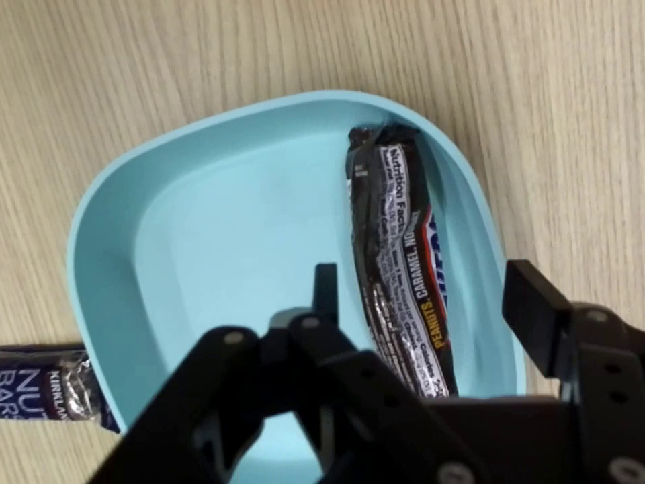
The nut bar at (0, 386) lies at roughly 10.3 inches from the camera.
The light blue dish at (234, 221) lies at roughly 9.4 inches from the camera.
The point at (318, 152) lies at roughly 8.9 inches from the camera.
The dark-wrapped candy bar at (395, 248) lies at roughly 7.3 inches from the camera.
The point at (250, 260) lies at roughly 9.5 inches from the camera.
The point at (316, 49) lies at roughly 8.6 inches from the camera.
